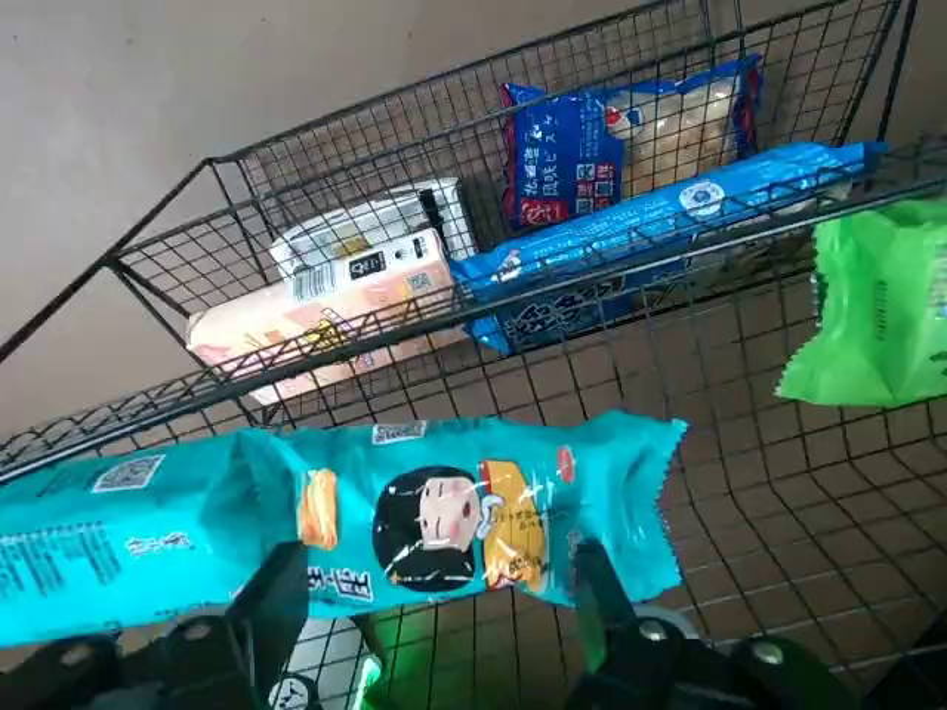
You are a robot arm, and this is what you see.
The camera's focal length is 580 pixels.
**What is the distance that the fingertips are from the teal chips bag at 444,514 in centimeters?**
2.0 cm

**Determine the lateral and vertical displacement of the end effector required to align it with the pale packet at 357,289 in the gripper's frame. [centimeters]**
5.8 cm left, then 7.3 cm up

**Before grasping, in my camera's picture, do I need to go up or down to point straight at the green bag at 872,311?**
Up

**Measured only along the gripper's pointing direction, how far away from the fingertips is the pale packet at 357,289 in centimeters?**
17.2 cm

